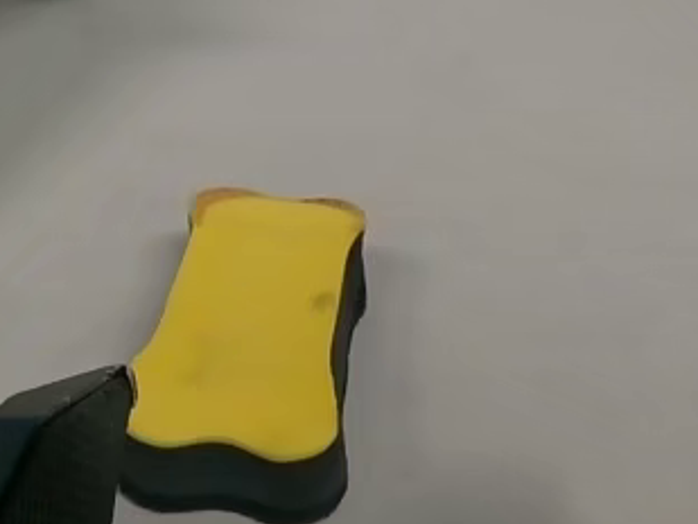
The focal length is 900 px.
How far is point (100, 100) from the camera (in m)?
0.251
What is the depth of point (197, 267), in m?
0.176
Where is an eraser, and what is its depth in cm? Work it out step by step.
Location: (245, 346)
Edges: (143, 345), (346, 366)
Apparent size = √((346 − 143)² + (366 − 345)²) = 204 px
Actual size ≈ 3.7 cm
Depth = focal length × actual size / apparent size = 900 × 3.7 / 204 = 16.3 cm
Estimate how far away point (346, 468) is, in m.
0.156
